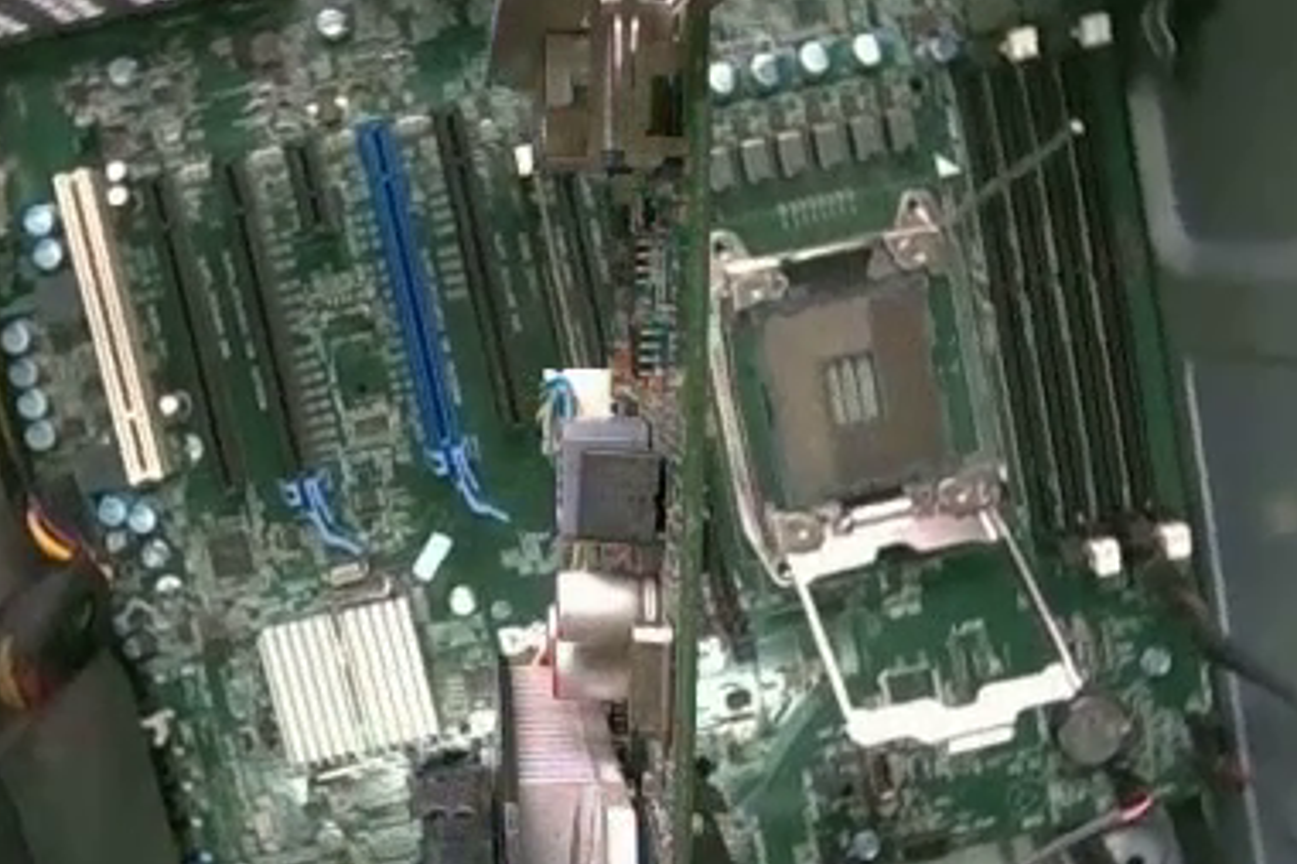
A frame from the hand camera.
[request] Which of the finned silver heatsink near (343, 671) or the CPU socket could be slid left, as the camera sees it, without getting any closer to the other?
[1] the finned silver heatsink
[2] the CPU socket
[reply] [1]
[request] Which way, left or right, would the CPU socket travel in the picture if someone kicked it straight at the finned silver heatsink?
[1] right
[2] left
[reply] [2]
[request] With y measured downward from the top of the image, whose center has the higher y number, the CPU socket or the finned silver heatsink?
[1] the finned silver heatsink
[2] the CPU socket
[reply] [1]
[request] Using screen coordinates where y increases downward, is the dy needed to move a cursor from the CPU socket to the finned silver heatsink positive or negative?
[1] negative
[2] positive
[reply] [2]
